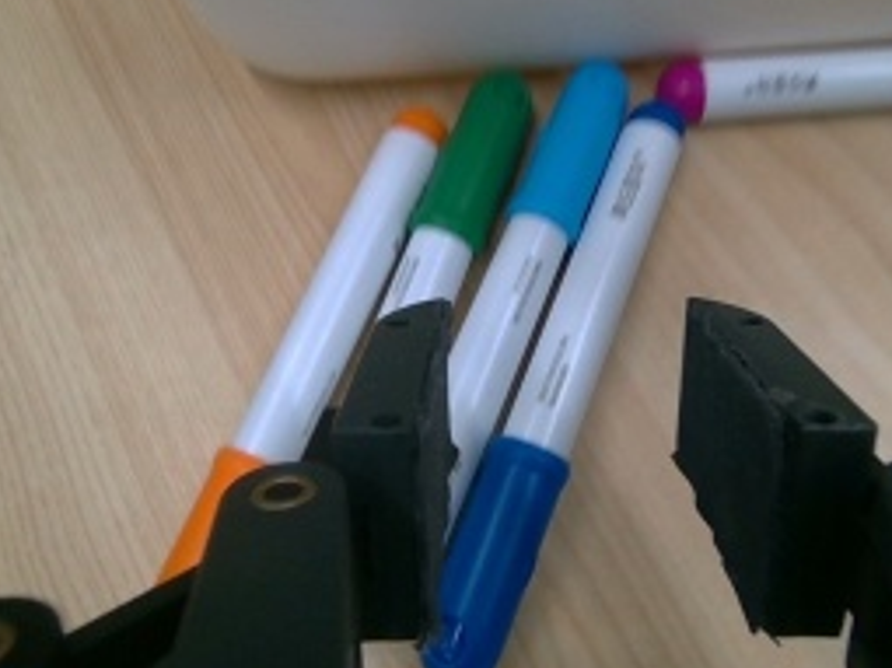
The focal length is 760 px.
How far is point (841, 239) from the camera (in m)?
0.184
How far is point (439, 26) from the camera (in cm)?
16.9
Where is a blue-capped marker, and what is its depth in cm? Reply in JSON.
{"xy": [526, 459], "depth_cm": 15.0}
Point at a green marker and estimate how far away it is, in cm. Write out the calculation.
Pixel: (480, 155)
Endpoints: (428, 187), (496, 214)
Size in pixels = √((496 − 428)² + (214 − 187)²) = 73 px
Physical size ≈ 1.6 cm
Distance from the camera = focal length × physical size / size in pixels = 760 × 1.6 / 73 = 16.7 cm
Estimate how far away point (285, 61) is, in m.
0.178
